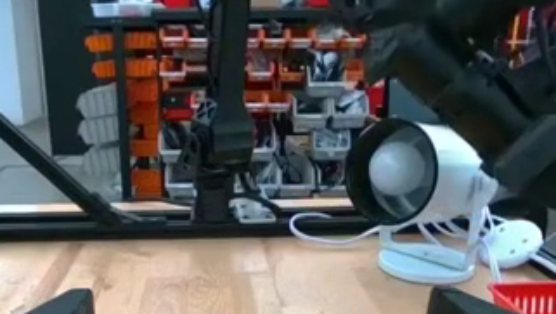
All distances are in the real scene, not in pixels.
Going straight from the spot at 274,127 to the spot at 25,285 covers 172 cm.
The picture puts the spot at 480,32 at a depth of 43 cm.
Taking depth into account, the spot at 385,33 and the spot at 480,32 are 7 cm apart.
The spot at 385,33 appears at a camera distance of 46 cm.
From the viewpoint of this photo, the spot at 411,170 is 58 cm away.
